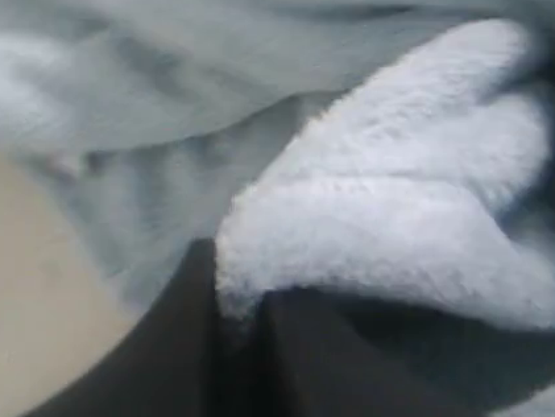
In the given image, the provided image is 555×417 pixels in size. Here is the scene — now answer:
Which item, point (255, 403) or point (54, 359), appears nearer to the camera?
point (255, 403)

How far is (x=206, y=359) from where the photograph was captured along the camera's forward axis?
0.261ft

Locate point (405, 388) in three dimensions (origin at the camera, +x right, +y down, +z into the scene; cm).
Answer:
(1.3, 1.9, 7.2)

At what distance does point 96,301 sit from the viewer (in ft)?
0.912

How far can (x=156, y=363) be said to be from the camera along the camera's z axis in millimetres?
75

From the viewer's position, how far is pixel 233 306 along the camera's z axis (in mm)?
102

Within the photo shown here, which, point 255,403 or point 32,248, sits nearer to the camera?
point 255,403

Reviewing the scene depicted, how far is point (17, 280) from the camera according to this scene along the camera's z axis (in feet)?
0.946

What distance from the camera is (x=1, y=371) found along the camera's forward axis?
281 mm

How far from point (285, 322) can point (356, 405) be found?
0.022 m

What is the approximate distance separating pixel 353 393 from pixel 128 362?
26 millimetres

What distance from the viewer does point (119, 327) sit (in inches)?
10.76

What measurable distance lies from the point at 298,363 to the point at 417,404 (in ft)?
0.047

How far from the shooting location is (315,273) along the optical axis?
4.31 inches

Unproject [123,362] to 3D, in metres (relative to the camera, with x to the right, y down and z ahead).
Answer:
(-0.018, 0.018, 0.076)

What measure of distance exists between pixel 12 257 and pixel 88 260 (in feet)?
0.130
